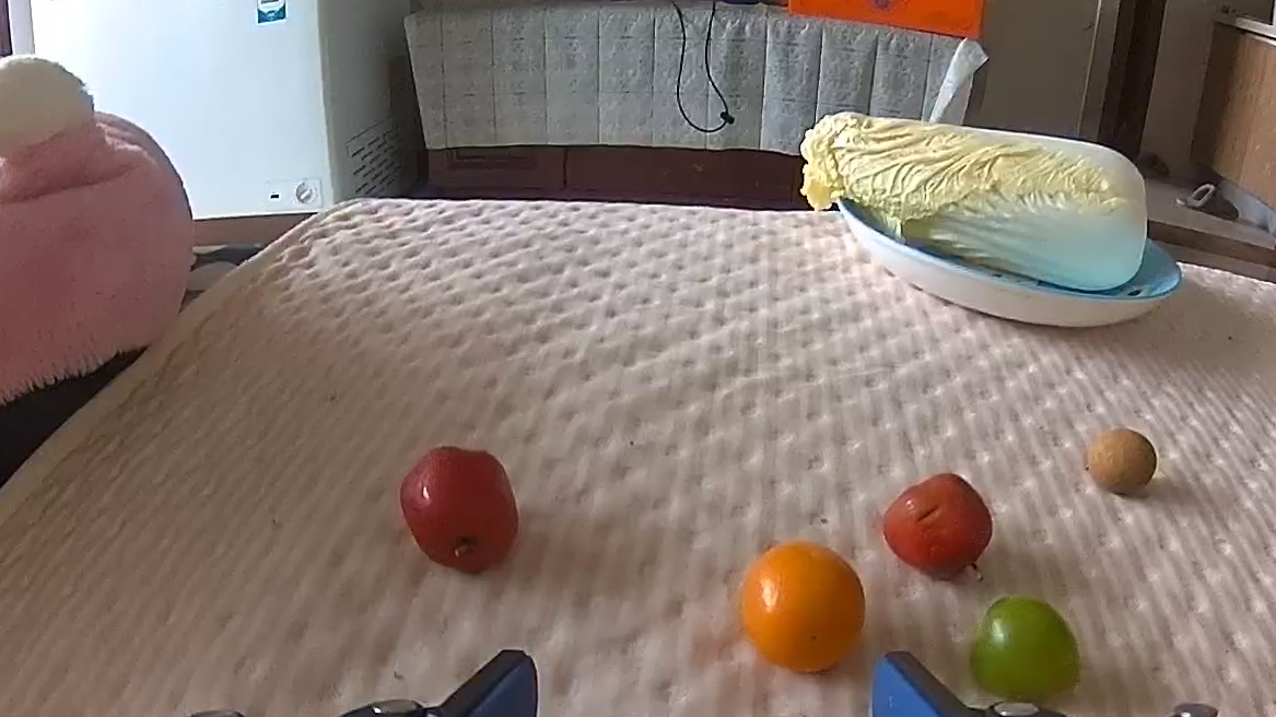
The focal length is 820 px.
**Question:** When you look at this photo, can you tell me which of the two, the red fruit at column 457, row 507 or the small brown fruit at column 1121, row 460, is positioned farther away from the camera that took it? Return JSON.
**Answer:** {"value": "small brown fruit"}

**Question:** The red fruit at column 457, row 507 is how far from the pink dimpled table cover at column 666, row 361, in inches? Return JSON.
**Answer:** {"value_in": 5.5}

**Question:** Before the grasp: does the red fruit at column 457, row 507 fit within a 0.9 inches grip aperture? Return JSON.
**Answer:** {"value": false}

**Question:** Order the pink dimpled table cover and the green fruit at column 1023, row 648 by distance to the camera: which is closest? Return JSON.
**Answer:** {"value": "green fruit"}

